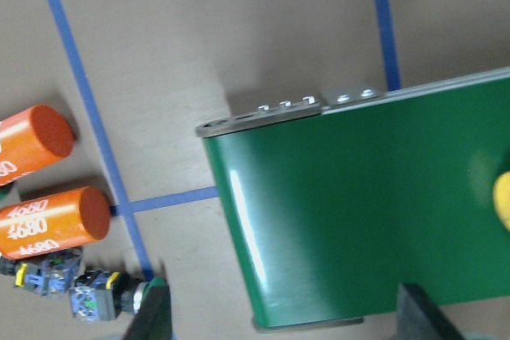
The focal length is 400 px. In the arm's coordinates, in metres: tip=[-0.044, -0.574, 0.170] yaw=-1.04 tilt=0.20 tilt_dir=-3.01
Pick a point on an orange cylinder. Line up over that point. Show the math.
Orange cylinder: pixel (34, 138)
Where the gripper would land: (286, 193)
Gap right in the picture ≈ -0.185 m
Gap up in the picture ≈ 0.026 m
Picture right, in the arm's axes = (cos(yaw), sin(yaw)) = (cos(-1.04), sin(-1.04)) = (0.506, -0.862)
Picture up, in the arm's axes = (-sin(yaw), cos(yaw)) = (0.862, 0.506)
Move = gap right * picture right + gap up * picture up = -0.185 * (0.506, -0.862) + 0.026 * (0.862, 0.506) = (-0.071, 0.173) m
Goal = tip + move = (-0.044, -0.574) + (-0.071, 0.173) = (-0.115, -0.401) m
Length of the move = sqrt((-0.071)^2 + 0.173^2) = 0.187 m
Already lined up (within 0.02 m)? 0.187 >= 0.02, so no
